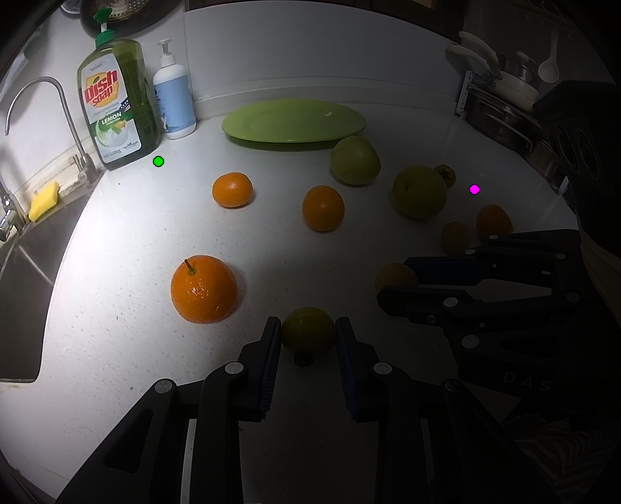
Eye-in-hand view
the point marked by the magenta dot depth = 9.9 inches
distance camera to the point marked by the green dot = 10.9 inches
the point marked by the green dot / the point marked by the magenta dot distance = 17.5 inches
